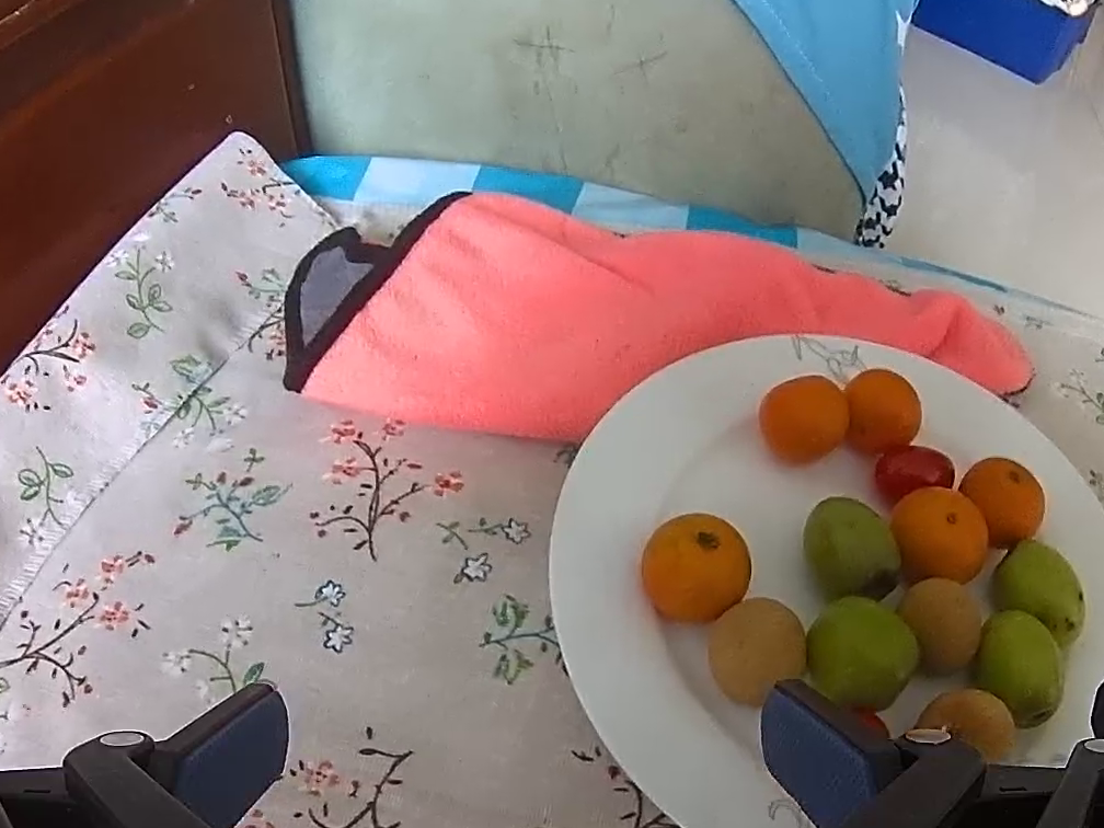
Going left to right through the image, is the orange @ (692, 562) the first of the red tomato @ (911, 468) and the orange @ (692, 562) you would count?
Yes.
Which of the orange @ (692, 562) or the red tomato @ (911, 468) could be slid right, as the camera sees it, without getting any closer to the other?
The red tomato.
